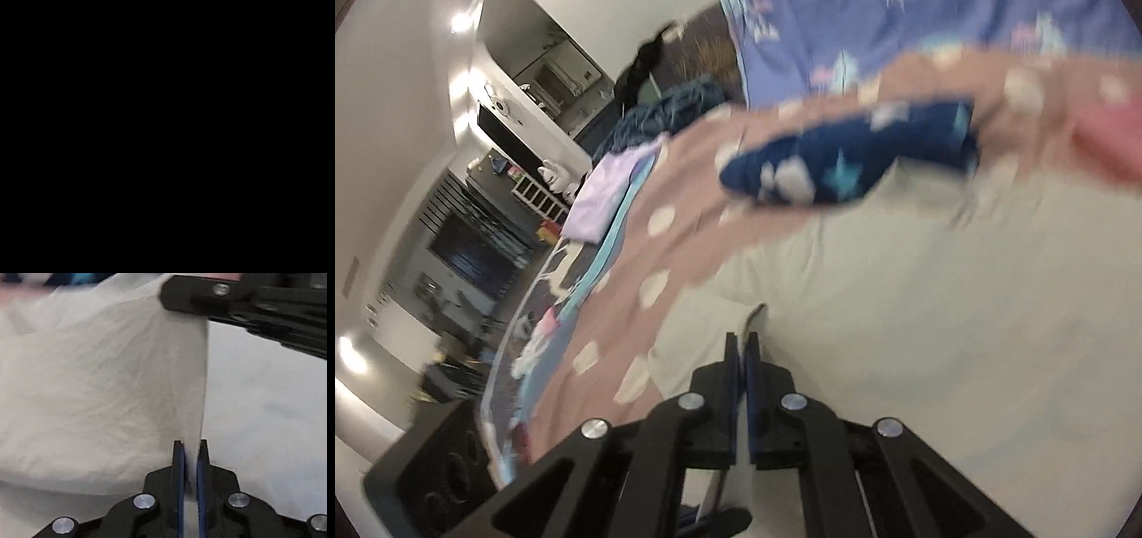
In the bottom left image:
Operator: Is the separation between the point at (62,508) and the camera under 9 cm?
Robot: No.
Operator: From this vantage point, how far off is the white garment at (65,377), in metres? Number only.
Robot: 0.14
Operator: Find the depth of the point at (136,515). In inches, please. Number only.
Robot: 3
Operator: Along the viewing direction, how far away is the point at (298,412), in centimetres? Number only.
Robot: 28
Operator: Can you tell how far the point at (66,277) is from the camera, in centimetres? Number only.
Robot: 34
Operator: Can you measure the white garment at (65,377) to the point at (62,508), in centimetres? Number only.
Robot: 10
